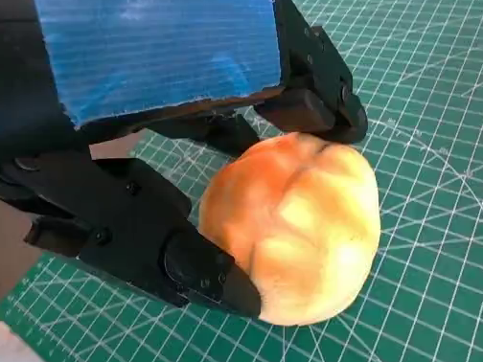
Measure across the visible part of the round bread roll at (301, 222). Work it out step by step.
Physical size ≈ 6.7 cm
Opposite edges: (250, 148), (354, 298)
Size in pixels = √((354 - 250)² + (298 - 148)²) = 183 px
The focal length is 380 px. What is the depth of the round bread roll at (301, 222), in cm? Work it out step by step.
Depth = focal length × physical size / size in pixels = 380 × 6.7 / 183 = 13.9 cm
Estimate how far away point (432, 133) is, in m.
0.185
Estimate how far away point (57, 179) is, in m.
0.068
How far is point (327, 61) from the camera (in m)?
0.132
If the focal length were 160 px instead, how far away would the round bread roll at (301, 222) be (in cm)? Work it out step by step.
Depth = focal length × physical size / size in pixels = 160 × 6.7 / 183 = 5.9 cm
